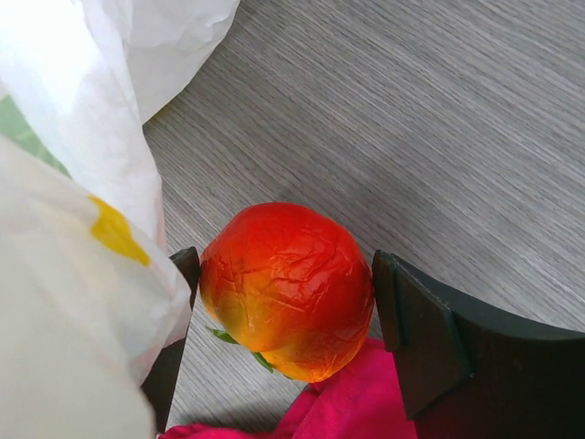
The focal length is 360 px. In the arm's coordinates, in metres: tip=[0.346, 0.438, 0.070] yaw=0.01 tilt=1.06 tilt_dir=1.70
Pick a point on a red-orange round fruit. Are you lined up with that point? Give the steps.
Red-orange round fruit: pixel (288, 288)
Going straight down, the gripper lands at: (287, 262)
Offset right in the picture ≈ 0.007 m
Offset up in the picture ≈ -0.010 m
Picture right, in the arm's axes = (cos(yaw), sin(yaw)) = (cos(0.01), sin(0.01)) = (1.000, 0.010)
Picture up, in the arm's axes = (-sin(yaw), cos(yaw)) = (-0.010, 1.000)
Move = offset right · picture right + offset up · picture up = 0.007 · (1.000, 0.010) + (-0.010) · (-0.010, 1.000) = (0.007, -0.010) m
New position = tip + move = (0.346, 0.438) + (0.007, -0.010) = (0.353, 0.428) m
Length of the move = √(0.007² + (-0.010)²) = 0.012 m
Lined up (within 0.02 m)? 0.012 < 0.02, so yes
